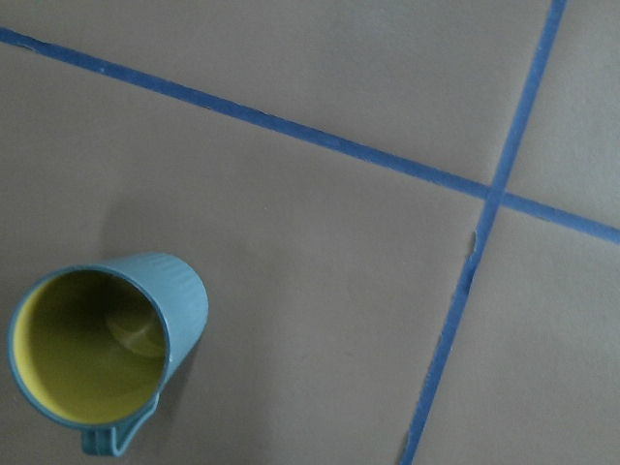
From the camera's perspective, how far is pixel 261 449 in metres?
0.325

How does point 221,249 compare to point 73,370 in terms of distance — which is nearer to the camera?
point 73,370

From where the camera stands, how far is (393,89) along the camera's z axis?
0.313 meters

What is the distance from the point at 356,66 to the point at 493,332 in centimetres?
21.3

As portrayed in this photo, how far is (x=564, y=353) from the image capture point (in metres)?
0.322

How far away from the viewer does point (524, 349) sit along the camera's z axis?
322 millimetres

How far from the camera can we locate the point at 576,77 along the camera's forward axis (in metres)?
0.312

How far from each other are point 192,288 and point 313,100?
0.504ft

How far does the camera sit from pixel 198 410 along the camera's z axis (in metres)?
0.324

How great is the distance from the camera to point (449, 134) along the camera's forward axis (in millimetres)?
314

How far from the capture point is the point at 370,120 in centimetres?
31.4

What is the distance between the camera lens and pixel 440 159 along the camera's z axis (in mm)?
315

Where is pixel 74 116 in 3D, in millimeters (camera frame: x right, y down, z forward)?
(-166, -80, 314)

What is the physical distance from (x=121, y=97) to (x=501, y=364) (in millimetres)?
330

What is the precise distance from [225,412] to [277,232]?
0.135 meters

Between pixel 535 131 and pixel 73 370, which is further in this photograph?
pixel 535 131

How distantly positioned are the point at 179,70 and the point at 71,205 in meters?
0.123

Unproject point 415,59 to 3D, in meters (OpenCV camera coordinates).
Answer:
(0.072, -0.119, 0.312)

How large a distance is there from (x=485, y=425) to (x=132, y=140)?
1.065ft

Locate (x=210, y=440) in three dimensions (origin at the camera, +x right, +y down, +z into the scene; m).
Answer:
(-0.073, 0.152, 0.324)
